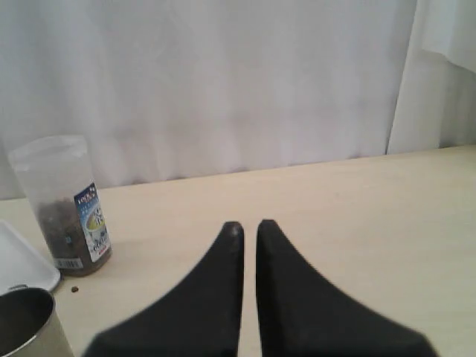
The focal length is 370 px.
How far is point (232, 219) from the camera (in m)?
0.57
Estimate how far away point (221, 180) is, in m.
0.71
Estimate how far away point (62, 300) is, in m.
0.44
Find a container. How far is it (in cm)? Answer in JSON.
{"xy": [63, 204], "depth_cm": 43.3}
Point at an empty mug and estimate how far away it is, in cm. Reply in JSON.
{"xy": [26, 327], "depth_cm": 34.3}
